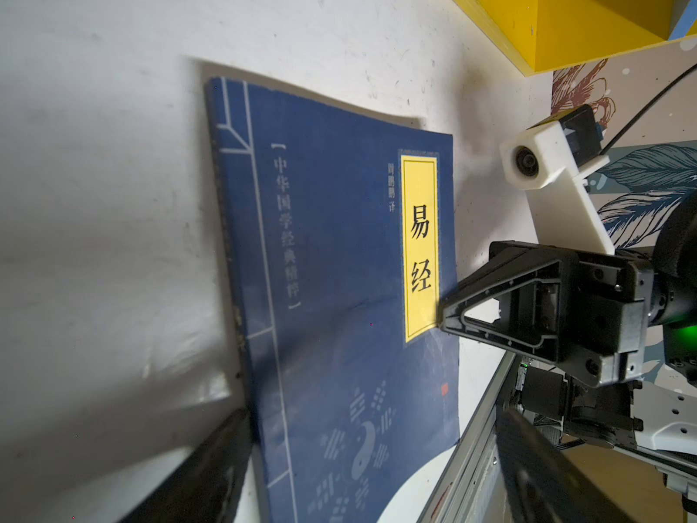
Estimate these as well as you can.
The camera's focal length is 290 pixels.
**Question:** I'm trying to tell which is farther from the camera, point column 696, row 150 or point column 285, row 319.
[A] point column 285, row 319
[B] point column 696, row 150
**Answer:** B

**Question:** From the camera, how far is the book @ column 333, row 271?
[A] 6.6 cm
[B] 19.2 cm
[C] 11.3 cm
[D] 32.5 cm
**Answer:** C

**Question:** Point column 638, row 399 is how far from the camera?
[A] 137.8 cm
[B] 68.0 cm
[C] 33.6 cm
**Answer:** C

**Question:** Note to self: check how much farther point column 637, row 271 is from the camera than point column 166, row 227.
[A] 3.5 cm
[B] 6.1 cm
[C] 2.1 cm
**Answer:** B

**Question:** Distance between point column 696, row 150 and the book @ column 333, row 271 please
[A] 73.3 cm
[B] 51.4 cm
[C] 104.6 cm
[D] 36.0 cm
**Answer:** A

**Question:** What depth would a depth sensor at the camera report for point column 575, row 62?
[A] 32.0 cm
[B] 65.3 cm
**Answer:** A

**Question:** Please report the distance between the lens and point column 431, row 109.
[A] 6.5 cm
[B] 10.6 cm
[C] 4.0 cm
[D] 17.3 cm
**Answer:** D

